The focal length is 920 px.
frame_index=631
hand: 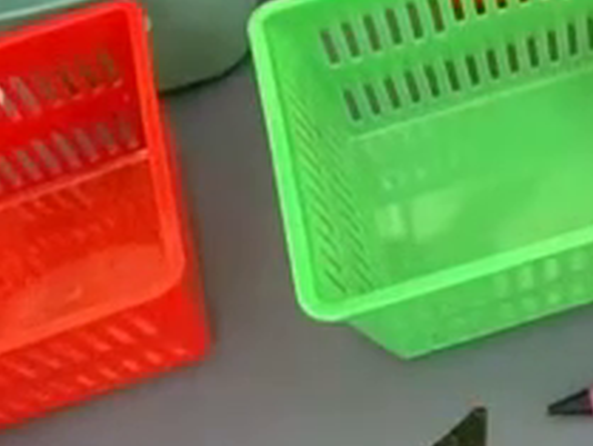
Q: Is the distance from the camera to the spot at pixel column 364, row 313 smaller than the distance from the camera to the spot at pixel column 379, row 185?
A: Yes.
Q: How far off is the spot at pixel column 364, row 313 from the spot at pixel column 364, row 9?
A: 107 mm.
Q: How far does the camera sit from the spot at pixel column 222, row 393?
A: 282 mm.
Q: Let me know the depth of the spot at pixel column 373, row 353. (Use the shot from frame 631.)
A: 274 mm.
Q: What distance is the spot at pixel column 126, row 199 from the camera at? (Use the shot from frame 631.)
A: 332 mm.
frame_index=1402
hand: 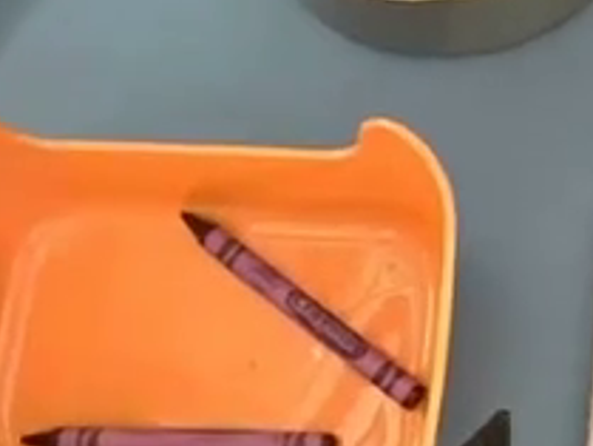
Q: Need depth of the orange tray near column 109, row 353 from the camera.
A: 289 mm.
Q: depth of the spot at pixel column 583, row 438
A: 242 mm.
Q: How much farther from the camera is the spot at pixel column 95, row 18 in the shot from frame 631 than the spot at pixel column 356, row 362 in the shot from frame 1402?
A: 42 mm.
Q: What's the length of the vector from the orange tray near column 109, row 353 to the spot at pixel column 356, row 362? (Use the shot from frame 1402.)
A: 76 mm.
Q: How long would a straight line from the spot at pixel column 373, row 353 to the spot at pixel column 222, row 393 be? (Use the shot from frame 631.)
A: 47 mm.
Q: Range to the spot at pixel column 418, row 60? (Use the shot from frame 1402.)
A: 293 mm.
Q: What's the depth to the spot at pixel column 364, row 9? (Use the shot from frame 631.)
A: 284 mm.
